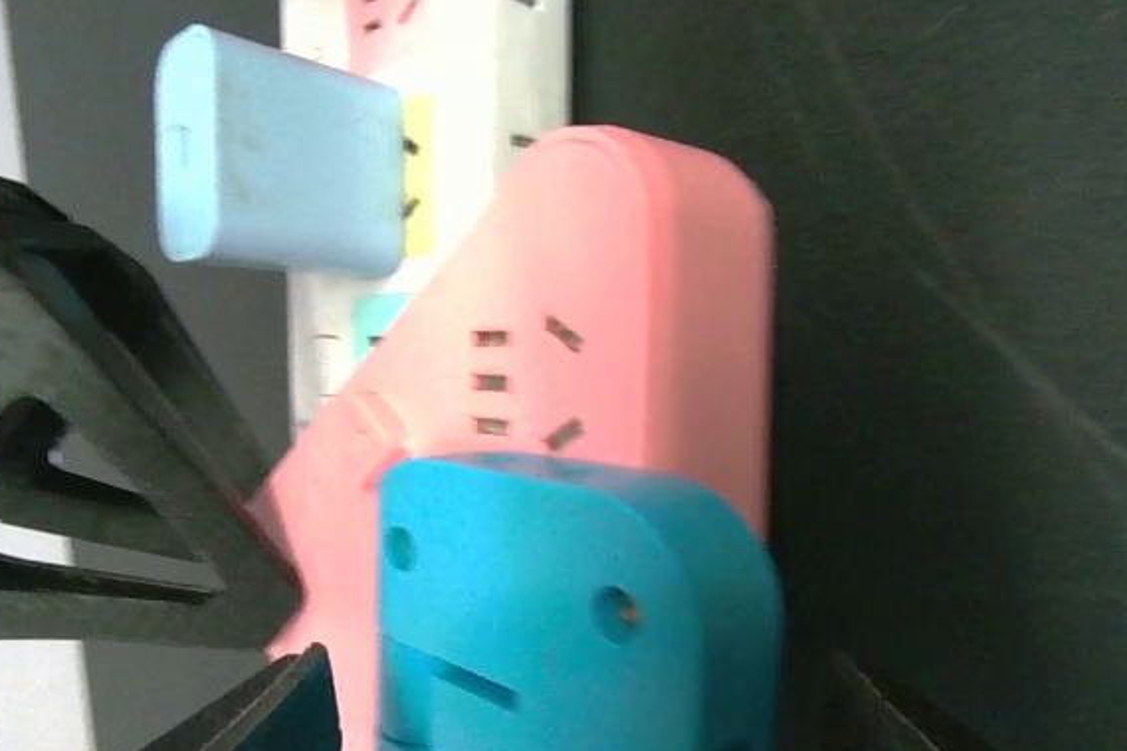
Query: Camera distance of the pink block located at (x=597, y=321)?
Result: 3.8 in
Query: Camera distance of the light blue plug located at (x=280, y=157)?
Result: 5.6 in
Query: Compared to 1 in, is the light blue plug located at (x=280, y=157) wider? Write 1 for yes and 0 for no.
Result: 1
Query: I need the actual distance from the light blue plug located at (x=280, y=157) to the pink block located at (x=597, y=321), not the on-screen one.
Result: 3.2 in
